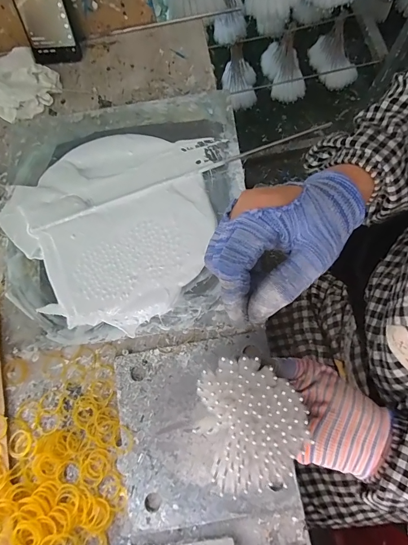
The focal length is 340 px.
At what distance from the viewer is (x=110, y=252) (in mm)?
462

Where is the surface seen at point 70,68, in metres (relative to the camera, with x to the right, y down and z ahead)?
(-0.214, -0.328, 0.542)

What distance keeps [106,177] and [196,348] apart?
27.2 cm

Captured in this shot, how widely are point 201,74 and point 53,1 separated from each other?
228mm

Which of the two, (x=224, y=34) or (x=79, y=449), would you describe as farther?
(x=224, y=34)

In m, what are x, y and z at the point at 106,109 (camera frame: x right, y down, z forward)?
(-0.148, -0.248, 0.515)

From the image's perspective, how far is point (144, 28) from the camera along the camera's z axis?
0.55 meters

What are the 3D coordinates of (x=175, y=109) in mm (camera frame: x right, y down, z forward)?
(-43, -246, 507)

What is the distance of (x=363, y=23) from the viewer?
91.9cm

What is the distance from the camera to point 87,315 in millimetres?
445

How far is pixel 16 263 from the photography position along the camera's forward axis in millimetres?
469

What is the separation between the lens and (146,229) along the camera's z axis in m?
0.47

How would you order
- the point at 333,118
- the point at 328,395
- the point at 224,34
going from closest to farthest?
1. the point at 328,395
2. the point at 224,34
3. the point at 333,118

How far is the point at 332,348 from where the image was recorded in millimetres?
456

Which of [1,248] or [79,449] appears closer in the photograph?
[79,449]

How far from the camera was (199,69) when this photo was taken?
20.76 inches

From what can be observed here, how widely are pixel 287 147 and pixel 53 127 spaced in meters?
0.85

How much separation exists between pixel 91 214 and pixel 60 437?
0.926 feet

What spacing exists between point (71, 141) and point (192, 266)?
267 mm

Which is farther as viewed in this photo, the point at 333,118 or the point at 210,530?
the point at 333,118

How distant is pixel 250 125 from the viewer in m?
1.24

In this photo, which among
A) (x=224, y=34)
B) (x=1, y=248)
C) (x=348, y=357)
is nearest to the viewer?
(x=348, y=357)

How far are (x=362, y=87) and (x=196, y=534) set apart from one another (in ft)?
4.85
